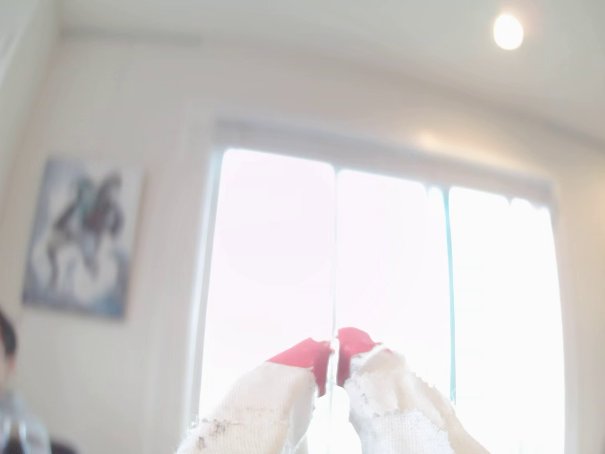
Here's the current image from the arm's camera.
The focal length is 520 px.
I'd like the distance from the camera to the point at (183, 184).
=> Close to 1.23 m.
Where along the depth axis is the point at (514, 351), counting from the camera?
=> Around 1.32 m.
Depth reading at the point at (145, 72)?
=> 1.31 m.
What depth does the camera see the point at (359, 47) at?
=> Maybe 1.40 m.
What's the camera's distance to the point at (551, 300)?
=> 1.40 m, roughly.
